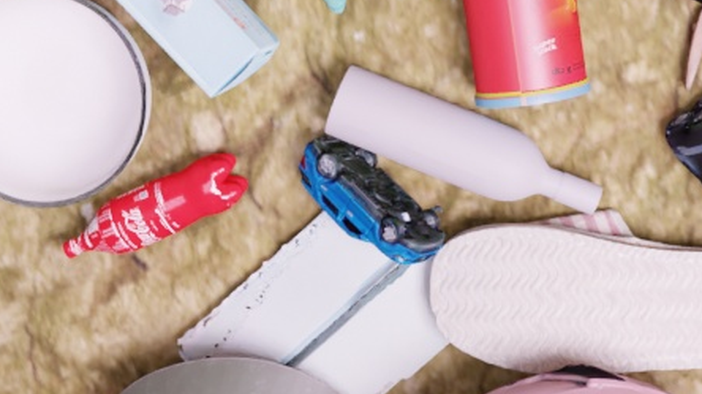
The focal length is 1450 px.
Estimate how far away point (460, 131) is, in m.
0.992
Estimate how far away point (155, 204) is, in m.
1.025
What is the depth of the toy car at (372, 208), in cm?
101.1
